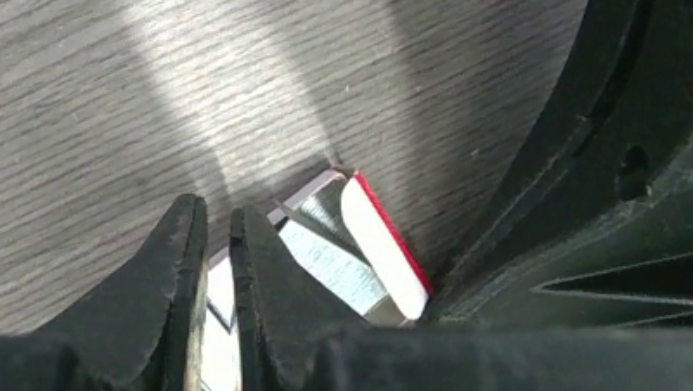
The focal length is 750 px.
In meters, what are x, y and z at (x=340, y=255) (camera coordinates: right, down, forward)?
(-0.002, 0.013, 0.172)

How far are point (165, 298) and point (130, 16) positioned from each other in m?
0.073

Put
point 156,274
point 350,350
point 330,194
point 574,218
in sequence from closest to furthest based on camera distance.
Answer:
1. point 350,350
2. point 156,274
3. point 574,218
4. point 330,194

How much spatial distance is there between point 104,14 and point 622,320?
124 millimetres

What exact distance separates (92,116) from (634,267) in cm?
11.0

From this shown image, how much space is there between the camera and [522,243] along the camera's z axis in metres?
0.155

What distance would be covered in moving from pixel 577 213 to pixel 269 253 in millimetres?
60

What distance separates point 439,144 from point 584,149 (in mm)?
46

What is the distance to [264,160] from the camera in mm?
164

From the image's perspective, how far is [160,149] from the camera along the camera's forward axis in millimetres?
153

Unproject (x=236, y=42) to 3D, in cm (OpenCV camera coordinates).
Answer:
(-2.3, -3.2, 15.3)

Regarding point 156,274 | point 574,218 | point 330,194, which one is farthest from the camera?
point 330,194

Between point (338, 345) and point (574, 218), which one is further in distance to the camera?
point (574, 218)

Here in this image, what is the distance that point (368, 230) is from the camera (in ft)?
0.558

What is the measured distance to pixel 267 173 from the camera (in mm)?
165

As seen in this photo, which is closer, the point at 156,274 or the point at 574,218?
the point at 156,274

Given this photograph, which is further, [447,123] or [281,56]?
[447,123]

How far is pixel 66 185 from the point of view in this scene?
147 mm

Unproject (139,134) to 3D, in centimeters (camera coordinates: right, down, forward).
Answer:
(-4.3, -1.3, 15.0)

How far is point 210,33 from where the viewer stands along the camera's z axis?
0.150 metres

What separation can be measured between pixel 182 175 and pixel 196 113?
0.014 meters

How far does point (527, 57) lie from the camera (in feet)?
0.609

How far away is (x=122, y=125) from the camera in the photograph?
0.148 metres
